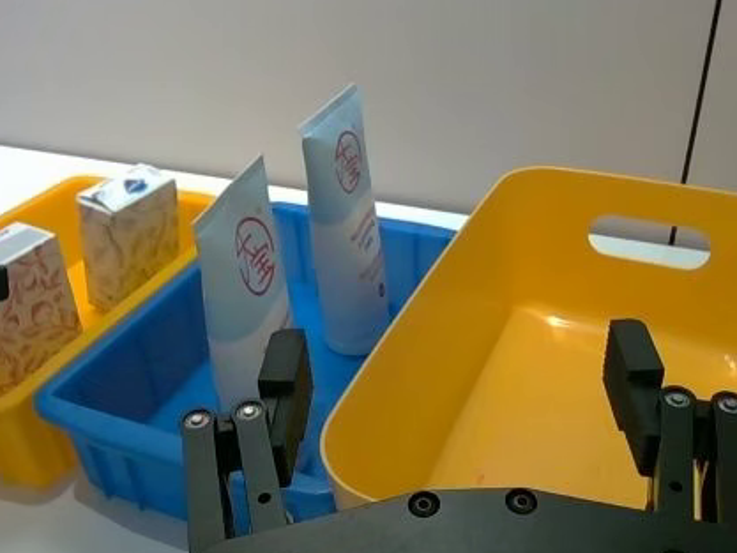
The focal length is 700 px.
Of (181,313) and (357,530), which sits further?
(181,313)

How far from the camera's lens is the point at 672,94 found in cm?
51.7

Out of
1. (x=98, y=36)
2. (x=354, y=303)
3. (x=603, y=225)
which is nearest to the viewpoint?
(x=354, y=303)

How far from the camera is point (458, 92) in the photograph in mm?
585

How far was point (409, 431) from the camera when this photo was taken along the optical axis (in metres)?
0.346

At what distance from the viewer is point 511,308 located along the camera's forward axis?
0.485 m

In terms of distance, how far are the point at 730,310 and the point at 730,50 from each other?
20.3cm

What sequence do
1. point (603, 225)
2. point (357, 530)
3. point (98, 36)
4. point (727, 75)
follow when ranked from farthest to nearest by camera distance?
point (98, 36)
point (603, 225)
point (727, 75)
point (357, 530)

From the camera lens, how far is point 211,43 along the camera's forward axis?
650 millimetres

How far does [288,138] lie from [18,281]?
32.9 cm

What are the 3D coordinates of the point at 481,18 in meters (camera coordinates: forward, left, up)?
(0.542, -0.090, 0.205)

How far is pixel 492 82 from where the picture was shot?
0.568 metres

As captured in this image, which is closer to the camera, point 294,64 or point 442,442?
point 442,442

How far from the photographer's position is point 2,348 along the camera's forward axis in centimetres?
40.9

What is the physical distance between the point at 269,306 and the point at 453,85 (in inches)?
12.98

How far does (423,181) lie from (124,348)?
1.100 feet

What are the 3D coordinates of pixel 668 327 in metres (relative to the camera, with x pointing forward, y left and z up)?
(0.443, -0.199, -0.034)

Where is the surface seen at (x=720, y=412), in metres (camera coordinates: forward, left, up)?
(0.145, -0.077, -0.030)

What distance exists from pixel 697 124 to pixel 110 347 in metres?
0.448

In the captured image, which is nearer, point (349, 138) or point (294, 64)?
point (349, 138)

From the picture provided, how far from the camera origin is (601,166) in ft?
1.878

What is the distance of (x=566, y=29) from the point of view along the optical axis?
1.708 feet

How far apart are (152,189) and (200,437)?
35.7 cm
